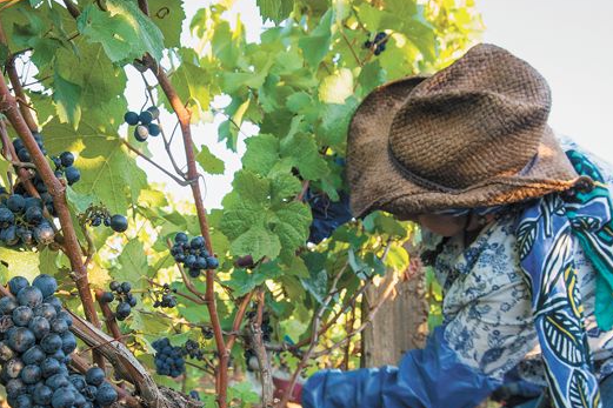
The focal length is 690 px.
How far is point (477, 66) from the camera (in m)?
1.01
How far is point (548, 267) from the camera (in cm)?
95.6
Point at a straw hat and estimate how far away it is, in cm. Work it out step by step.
Position in the image: (457, 139)
Endpoints: (348, 162), (548, 115)
Size in the image = sqrt((548 - 348)^2 + (162 - 115)^2) = 205 px
Actual size ≈ 29.9 cm
Depth = focal length * actual size / size in the image = 690 * 29.9 / 205 = 100.6 cm
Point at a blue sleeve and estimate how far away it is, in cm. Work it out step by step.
Position in the image: (398, 393)
Endpoints: (304, 407), (499, 381)
Size in the image = sqrt((499 - 304)^2 + (407 - 381)^2) = 197 px
Actual size ≈ 33.0 cm
Depth = focal length * actual size / size in the image = 690 * 33.0 / 197 = 115.6 cm
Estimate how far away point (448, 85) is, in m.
1.01
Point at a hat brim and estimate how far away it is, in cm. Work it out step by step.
Position in the image: (421, 192)
Endpoints: (348, 152), (570, 187)
Size in the image = sqrt((570 - 348)^2 + (187 - 152)^2) = 225 px
Actual size ≈ 34.1 cm
Depth = focal length * actual size / size in the image = 690 * 34.1 / 225 = 104.6 cm
